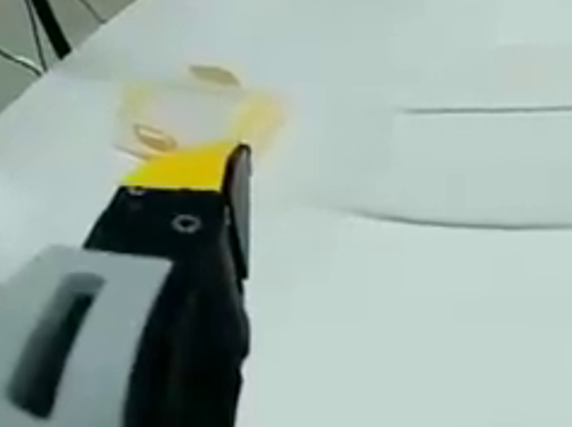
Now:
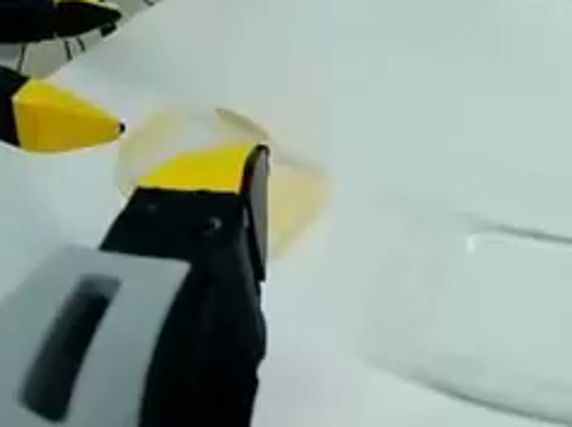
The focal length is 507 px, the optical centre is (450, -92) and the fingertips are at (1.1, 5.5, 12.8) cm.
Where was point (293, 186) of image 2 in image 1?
[259, 110]
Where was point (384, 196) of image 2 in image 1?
[332, 103]
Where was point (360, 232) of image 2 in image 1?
[317, 129]
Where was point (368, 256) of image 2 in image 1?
[325, 143]
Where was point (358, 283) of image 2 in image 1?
[321, 161]
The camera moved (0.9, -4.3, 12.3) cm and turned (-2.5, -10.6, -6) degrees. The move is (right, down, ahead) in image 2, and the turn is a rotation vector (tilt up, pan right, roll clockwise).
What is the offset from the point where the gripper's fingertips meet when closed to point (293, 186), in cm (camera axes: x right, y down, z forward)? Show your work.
Same point in image 1: (259, 110)
Lens distortion: too large to triangulate
Estimated depth ≈ 29.8 cm
Right of the camera ≈ -10.7 cm
Down from the camera ≈ 19.1 cm
From the fingertips = (right, down, depth) − fingertips = (-10.7, 19.1, 29.8) − (1.1, 5.5, 12.8) = (-11.8, 13.6, 17.0) cm
Between the fingers? no
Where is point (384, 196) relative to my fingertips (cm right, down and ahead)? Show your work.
Same point in image 1: (332, 103)
Lens distortion: too large to triangulate
Estimated depth ≈ 28.5 cm
Right of the camera ≈ -4.2 cm
Down from the camera ≈ 18.5 cm
From the fingertips = (right, down, depth) − fingertips = (-4.2, 18.5, 28.5) − (1.1, 5.5, 12.8) = (-5.3, 13.0, 15.7) cm
Between the fingers? no
